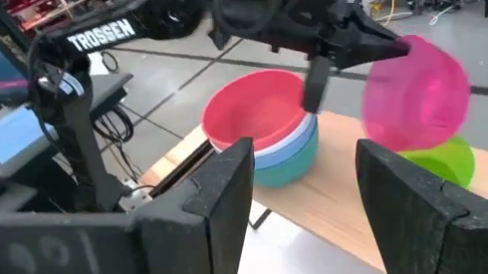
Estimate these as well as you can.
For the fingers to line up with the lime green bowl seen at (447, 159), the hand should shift 199mm right.
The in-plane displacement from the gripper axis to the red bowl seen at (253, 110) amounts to 46mm left and 145mm down.
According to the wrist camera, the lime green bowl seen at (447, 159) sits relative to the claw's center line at 154mm down.
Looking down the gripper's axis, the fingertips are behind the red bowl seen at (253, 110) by 380mm.
